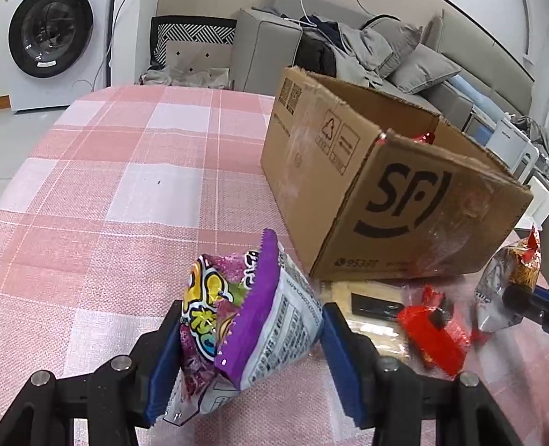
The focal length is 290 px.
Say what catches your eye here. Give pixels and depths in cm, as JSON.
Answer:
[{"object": "pink checked tablecloth", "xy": [114, 201], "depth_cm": 24.3}, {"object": "big brown cardboard box", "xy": [381, 187], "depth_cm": 14.7}, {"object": "purple snack bag", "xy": [245, 318], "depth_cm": 9.0}, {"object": "red snack pack", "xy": [432, 337], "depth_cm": 17.1}, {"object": "white washing machine", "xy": [62, 42], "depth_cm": 107.2}, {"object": "flat pale packet", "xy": [362, 314], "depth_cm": 19.0}]

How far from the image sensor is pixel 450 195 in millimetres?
158

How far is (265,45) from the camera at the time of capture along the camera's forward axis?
1.269m

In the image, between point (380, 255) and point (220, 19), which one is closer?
point (380, 255)

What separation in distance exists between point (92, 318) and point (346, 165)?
0.637ft

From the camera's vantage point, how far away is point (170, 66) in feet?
6.403

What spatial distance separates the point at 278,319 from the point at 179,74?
2318mm

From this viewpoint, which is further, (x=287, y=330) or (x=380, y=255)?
(x=380, y=255)

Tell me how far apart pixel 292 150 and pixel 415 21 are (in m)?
2.766

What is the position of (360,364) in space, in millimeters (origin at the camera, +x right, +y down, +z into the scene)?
(26, 42, 76)

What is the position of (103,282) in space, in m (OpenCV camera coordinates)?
(-0.127, 0.044, 0.183)

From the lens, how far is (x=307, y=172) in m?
0.219

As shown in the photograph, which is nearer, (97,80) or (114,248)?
(114,248)

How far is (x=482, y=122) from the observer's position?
136.6cm

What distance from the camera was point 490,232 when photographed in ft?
0.657

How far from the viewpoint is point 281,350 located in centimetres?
9.3

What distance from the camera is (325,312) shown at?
109 mm

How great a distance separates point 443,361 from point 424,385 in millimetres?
134
